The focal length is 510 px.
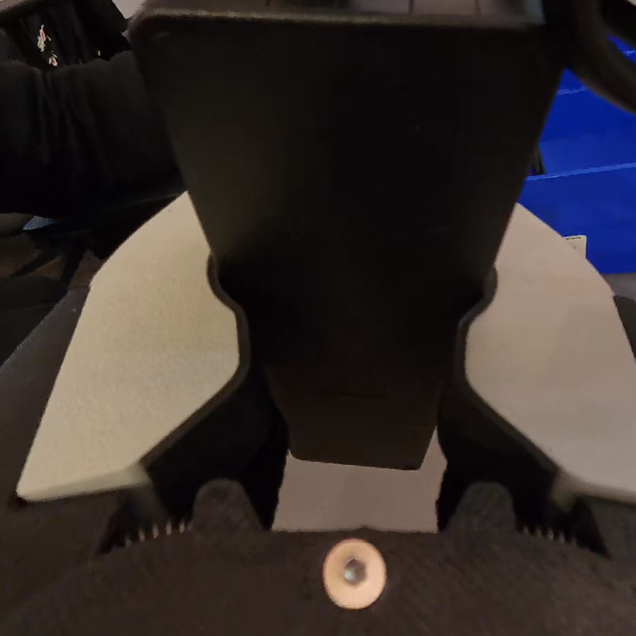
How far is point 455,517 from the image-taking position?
62mm

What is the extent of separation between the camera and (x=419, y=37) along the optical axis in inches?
1.98

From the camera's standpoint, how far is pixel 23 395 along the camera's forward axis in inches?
3.00

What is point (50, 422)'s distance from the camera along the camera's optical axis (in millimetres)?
73

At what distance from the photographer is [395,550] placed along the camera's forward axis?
0.056 meters

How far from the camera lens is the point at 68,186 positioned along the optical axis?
18.77 inches

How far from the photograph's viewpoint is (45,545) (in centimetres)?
6.2

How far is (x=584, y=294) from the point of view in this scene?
0.087 m

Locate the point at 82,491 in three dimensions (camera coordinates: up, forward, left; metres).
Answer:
(-0.019, 0.067, 0.027)

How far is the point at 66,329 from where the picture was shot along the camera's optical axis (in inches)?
3.35
